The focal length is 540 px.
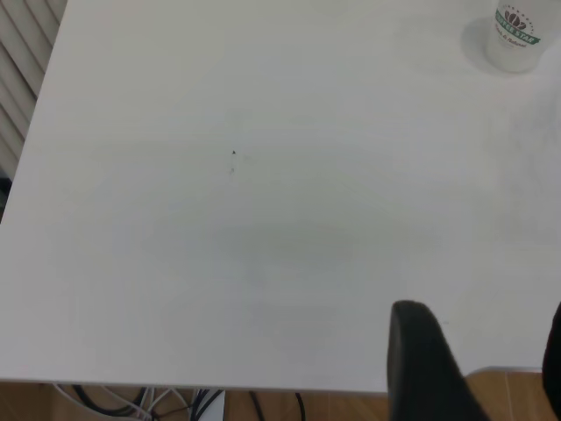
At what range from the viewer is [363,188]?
55.0cm

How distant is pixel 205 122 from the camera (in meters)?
0.59

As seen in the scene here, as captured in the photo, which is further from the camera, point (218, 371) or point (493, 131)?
point (493, 131)

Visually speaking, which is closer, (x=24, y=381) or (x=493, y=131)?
(x=24, y=381)

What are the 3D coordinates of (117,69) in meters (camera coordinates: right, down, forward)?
(-0.194, -0.170, 0.623)

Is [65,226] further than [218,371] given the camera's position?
Yes

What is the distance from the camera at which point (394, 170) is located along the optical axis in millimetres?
558

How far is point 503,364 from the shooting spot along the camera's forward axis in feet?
1.55

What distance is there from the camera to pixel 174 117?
0.59 m

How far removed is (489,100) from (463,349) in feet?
0.92

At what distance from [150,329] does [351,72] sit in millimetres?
356

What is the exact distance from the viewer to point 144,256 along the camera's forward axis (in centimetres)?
52.1

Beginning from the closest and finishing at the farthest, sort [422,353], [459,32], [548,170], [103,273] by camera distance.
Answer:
[422,353], [103,273], [548,170], [459,32]

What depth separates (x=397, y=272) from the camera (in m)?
0.51

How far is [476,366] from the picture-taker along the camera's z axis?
47.2 centimetres

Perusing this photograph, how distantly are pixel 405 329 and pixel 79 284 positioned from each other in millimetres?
459

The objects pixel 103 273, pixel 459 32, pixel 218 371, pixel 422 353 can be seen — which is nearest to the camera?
pixel 422 353

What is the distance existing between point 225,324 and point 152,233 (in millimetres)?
119

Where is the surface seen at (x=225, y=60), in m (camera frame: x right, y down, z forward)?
(-0.071, -0.181, 0.626)

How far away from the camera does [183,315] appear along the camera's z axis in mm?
495

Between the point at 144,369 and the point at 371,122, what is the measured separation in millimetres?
340

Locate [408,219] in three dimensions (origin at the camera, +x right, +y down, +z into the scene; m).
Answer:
(0.121, 0.003, 0.534)

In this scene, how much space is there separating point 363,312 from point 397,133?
0.666 ft
